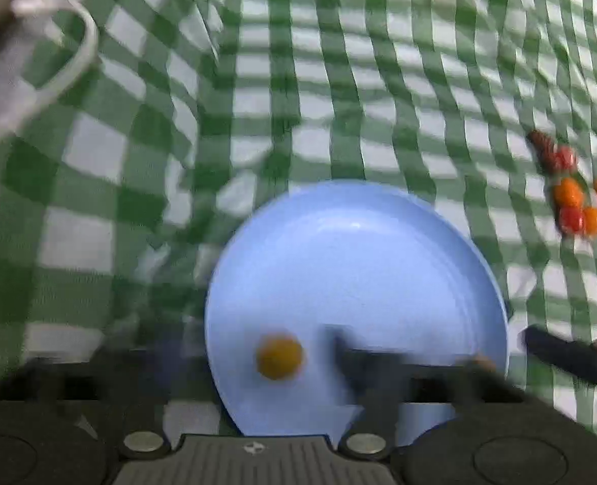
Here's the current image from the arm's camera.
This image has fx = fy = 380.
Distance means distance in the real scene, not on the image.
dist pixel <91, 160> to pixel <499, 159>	36.5 centimeters
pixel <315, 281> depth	24.0 centimeters
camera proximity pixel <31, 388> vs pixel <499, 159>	Pixel <31, 388>
